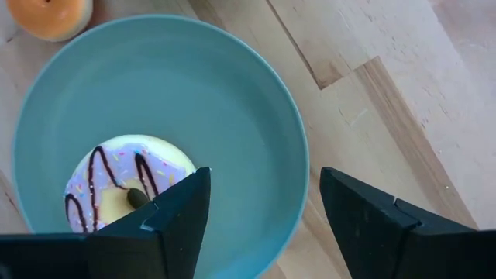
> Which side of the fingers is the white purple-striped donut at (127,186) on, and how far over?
Approximately 8.1 cm to the left.
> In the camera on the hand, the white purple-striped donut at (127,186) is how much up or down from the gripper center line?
Offset is 2.2 cm down.
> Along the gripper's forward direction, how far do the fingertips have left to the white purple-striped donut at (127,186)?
About 3.3 cm, forward only.
